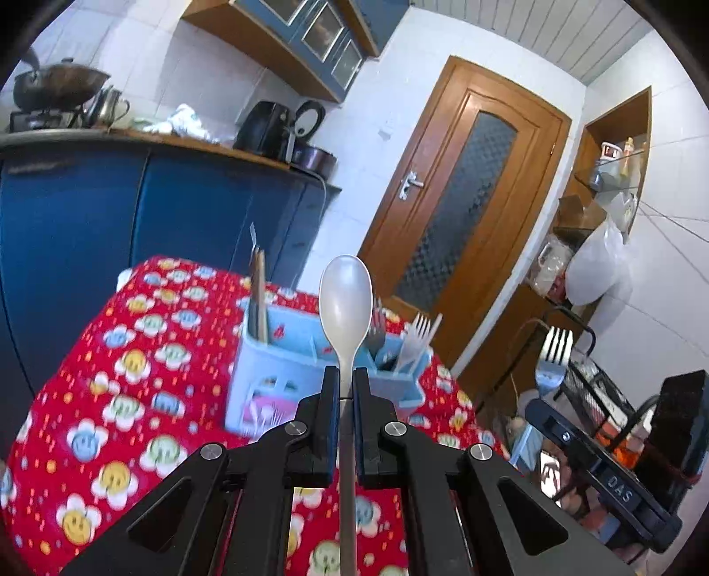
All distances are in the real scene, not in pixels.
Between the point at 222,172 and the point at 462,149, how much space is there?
4.160 ft

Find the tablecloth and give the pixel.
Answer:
[111, 390]

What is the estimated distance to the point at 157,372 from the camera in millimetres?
228

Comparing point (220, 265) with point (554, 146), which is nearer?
point (220, 265)

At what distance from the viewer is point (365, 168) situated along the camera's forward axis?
4.829ft

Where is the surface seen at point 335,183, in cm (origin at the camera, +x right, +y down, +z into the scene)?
(-7.8, -72.6, 154.5)

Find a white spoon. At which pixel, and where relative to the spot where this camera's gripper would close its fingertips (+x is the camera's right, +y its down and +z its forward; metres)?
(346, 306), offset (-0.001, -0.033, 0.008)

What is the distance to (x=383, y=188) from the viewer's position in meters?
1.479

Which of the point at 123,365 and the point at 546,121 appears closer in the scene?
the point at 123,365

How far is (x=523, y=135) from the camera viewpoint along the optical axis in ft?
3.696

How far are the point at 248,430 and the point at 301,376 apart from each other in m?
0.084

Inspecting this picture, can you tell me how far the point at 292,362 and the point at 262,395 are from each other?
0.042m

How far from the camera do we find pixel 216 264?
2.974 feet

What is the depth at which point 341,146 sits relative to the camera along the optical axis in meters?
1.466

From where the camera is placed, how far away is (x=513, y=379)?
0.845 metres

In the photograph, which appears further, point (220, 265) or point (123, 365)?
point (220, 265)

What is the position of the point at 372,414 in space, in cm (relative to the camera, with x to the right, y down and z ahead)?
(0.8, 3.8, 8.8)

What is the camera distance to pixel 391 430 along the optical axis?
0.250 feet

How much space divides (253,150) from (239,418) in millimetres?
1165
